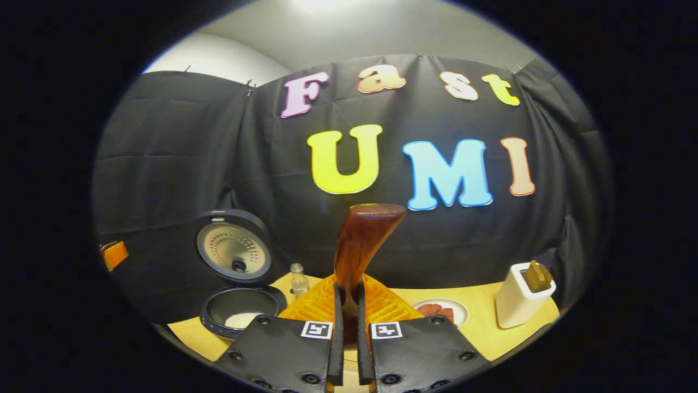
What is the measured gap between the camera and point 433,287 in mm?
635

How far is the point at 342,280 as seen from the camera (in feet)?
0.343

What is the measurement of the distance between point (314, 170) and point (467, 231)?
73.3cm

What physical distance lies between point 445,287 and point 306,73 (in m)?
1.626

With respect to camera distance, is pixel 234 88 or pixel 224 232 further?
pixel 234 88

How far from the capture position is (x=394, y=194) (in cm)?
69.7

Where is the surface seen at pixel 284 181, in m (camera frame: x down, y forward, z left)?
(-0.108, 0.822, 0.322)

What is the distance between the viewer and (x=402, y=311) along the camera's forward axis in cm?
8.0

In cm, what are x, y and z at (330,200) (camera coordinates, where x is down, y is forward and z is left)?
(-0.1, 76.2, 8.4)

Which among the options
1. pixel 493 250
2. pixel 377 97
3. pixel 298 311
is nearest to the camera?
pixel 298 311

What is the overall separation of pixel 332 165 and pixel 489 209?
0.736 metres

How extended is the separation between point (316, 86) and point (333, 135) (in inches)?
17.87

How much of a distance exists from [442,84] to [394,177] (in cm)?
69.0

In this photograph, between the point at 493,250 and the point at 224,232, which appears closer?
the point at 224,232

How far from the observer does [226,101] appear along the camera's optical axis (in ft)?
2.682

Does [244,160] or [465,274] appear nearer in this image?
[465,274]

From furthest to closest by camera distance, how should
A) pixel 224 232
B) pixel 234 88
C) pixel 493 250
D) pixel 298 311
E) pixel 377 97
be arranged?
pixel 234 88 > pixel 377 97 > pixel 493 250 > pixel 224 232 > pixel 298 311

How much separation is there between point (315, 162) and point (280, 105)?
0.565 metres

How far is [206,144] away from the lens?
2.411 ft

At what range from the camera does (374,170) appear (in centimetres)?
70.6

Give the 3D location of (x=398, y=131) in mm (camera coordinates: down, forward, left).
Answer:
(-345, 700, -216)

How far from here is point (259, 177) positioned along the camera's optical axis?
0.860 meters

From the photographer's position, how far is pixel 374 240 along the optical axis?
3.56 inches
